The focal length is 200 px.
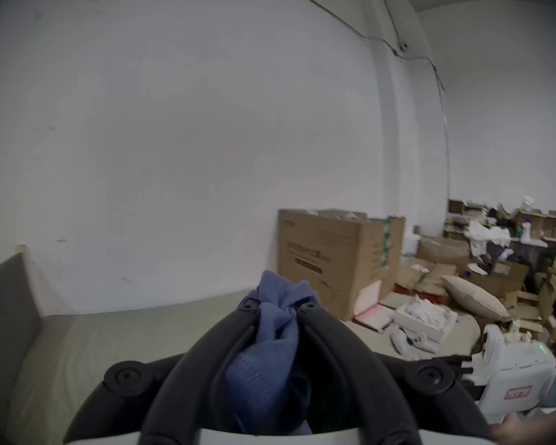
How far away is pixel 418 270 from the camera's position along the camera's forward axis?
1.294m

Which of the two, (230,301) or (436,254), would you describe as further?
(436,254)

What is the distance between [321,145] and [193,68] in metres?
1.055

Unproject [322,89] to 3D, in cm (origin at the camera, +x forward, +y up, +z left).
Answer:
(140.8, 109.1, -37.1)

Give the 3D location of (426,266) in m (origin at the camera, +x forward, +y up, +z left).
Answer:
(1.336, -0.369, -1.205)

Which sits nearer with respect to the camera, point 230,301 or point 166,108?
point 166,108

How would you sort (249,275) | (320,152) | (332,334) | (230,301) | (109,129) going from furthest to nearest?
(320,152) → (249,275) → (230,301) → (109,129) → (332,334)

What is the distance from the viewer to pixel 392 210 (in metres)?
2.118

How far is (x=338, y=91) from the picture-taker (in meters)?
1.530

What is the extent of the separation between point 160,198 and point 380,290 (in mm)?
1277

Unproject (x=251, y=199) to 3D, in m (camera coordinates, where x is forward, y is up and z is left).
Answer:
(1.186, 0.134, 0.157)

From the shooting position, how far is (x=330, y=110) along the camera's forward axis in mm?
1485

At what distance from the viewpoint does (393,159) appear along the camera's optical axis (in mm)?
2019

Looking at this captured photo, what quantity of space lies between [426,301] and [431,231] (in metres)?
2.158

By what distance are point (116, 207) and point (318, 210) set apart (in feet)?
4.367

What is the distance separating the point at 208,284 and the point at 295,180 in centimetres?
87.1

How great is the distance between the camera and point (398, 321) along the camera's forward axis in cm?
76.5

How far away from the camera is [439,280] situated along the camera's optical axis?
107.3 centimetres

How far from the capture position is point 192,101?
88.3 cm

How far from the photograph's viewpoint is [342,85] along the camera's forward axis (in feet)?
5.106

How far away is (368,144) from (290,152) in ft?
3.589

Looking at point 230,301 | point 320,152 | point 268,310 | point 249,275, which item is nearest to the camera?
point 268,310

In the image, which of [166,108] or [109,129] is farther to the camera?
[166,108]
